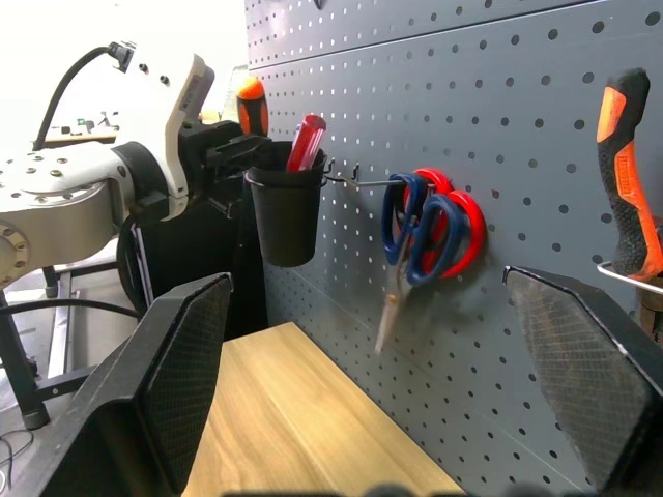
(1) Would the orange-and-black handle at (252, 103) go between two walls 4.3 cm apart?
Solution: yes
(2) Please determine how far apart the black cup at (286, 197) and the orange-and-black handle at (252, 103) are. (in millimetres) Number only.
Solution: 91
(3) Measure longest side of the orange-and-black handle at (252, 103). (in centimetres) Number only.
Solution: 4.5
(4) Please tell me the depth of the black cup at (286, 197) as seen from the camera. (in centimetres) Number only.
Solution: 37.7
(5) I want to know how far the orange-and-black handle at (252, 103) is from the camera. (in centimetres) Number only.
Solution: 31.8
